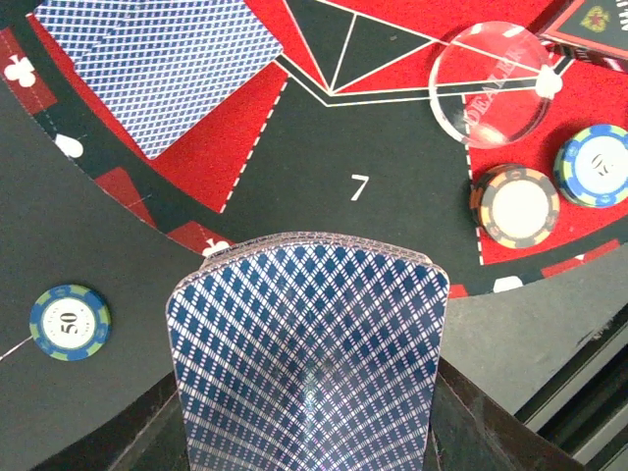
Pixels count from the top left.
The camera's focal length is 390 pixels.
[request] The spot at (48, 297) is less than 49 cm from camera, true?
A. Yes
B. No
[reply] A
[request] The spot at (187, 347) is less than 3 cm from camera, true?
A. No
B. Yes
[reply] A
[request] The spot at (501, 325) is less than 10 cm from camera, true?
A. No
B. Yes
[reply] A
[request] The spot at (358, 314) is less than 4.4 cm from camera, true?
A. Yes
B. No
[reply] B
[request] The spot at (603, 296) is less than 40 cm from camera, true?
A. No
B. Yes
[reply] B
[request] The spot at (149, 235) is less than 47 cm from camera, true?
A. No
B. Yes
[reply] B
